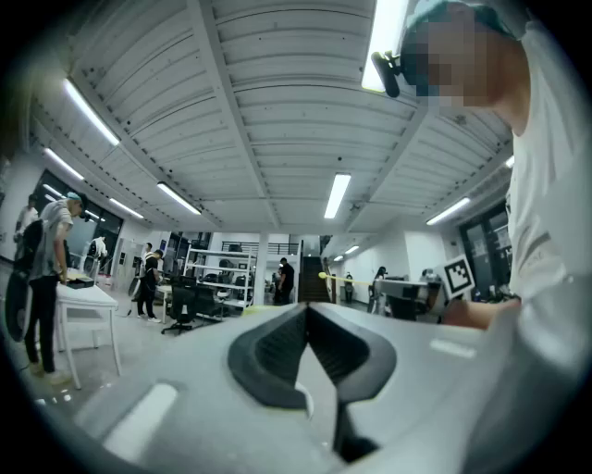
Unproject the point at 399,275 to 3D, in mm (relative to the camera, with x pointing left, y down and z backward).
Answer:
(-2591, 1063, -3177)

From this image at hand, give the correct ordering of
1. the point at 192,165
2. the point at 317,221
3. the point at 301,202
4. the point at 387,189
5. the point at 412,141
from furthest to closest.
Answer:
the point at 317,221 → the point at 301,202 → the point at 387,189 → the point at 192,165 → the point at 412,141

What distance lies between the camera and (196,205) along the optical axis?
311.0 cm

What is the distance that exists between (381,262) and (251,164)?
4.411m

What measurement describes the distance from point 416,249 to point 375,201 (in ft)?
5.739

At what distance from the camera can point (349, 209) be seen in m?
3.316

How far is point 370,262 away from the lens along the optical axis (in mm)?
4720

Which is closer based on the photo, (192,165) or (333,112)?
(333,112)

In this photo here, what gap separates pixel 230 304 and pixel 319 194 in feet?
10.419

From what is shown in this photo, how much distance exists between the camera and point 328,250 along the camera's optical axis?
503.5cm

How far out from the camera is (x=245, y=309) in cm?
232.2

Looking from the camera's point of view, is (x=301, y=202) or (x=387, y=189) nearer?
(x=387, y=189)

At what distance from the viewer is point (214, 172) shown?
2.144 meters

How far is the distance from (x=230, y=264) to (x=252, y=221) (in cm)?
142.2

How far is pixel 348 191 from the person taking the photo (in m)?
2.638

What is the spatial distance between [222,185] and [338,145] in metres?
2.248

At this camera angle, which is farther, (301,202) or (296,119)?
(301,202)

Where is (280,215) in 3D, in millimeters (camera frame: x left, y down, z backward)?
(549, -543, -3708)

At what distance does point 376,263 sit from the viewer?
4.371 meters

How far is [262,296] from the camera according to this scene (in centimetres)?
336.6

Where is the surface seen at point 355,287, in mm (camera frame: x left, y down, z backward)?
(-2366, 2269, -5628)

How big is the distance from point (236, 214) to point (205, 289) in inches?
83.00

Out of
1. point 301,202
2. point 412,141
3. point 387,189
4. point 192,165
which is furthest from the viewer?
point 301,202
